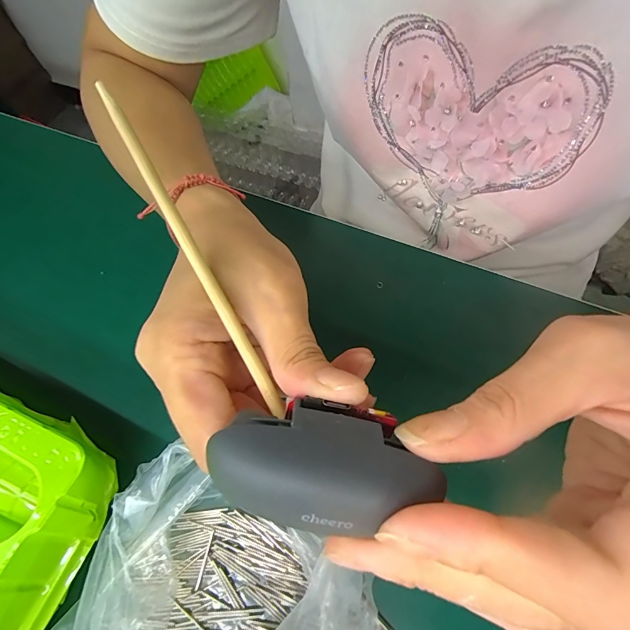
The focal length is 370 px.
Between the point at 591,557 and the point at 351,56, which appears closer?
the point at 591,557

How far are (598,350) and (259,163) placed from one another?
3.064 ft

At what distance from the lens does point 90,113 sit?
255 millimetres

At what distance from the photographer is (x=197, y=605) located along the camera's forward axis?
0.16 metres

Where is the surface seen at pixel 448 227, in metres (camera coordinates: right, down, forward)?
(0.101, -0.066, 0.277)

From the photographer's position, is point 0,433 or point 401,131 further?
point 401,131

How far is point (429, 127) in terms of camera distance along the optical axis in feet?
0.72

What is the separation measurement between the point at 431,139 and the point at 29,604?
304 millimetres

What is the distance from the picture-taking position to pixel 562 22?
0.16 meters

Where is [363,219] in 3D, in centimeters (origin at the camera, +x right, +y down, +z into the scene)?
(4.6, -9.1, 34.8)

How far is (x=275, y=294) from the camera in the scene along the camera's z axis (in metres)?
0.13

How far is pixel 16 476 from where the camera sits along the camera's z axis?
16.9 centimetres

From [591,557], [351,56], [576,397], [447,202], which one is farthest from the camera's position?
[447,202]

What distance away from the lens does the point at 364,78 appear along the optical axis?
21.3 centimetres

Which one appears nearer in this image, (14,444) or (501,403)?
(501,403)

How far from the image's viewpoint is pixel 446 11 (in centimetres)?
17.3

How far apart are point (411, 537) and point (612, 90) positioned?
0.21m

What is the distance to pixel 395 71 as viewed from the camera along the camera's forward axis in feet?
0.67

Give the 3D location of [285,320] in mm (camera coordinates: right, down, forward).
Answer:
(-11, 2, 133)

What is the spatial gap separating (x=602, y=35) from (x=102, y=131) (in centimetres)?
28.7

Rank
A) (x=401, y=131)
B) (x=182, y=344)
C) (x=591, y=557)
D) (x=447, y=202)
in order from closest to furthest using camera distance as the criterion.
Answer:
(x=591, y=557), (x=182, y=344), (x=401, y=131), (x=447, y=202)

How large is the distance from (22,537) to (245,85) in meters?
1.06

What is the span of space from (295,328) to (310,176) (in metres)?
0.82
